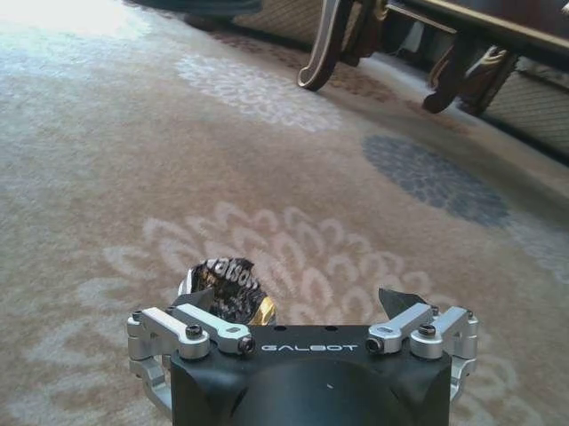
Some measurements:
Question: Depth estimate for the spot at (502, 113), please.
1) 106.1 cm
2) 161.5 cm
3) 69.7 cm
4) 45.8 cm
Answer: 2) 161.5 cm

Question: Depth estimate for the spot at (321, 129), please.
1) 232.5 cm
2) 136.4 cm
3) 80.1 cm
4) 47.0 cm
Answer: 3) 80.1 cm

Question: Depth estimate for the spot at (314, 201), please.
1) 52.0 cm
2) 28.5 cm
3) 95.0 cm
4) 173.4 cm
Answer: 1) 52.0 cm

